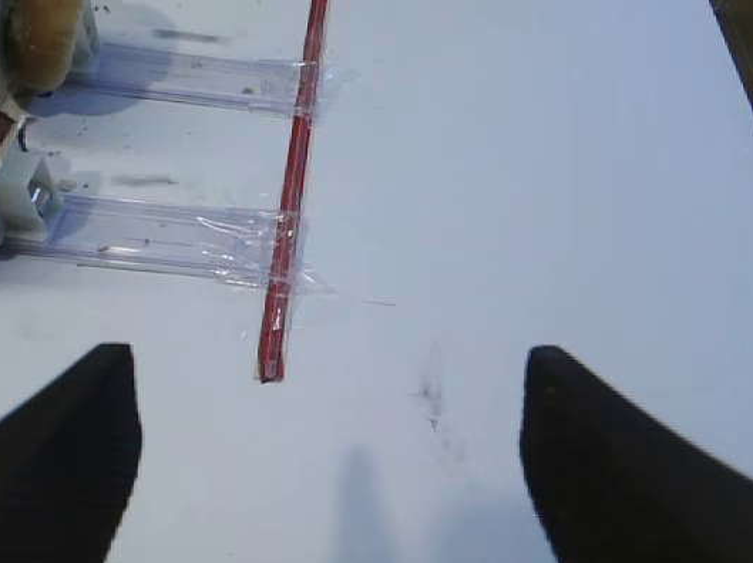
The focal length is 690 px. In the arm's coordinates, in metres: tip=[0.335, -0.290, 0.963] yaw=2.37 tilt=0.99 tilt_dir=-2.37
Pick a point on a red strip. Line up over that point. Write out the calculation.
Red strip: pixel (275, 320)
Going straight down, the gripper lands at: (302, 558)
Gap right in the image ≈ -0.015 m
Gap up in the image ≈ 0.096 m
Image right, in the arm's axes = (cos(yaw), sin(yaw)) = (cos(2.37), sin(2.37)) = (-0.717, 0.697)
Image up, in the arm's axes = (-sin(yaw), cos(yaw)) = (-0.697, -0.717)
Move = gap right · image right + gap up · image up = -0.015 · (-0.717, 0.697) + 0.096 · (-0.697, -0.717) = (-0.056, -0.079) m
Goal = tip + move = (0.335, -0.290) + (-0.056, -0.079) = (0.279, -0.369) m
Length of the move = √((-0.056)² + (-0.079)²) = 0.097 m
Already lined up (within 0.02 m)? 0.097 ≥ 0.02, so no
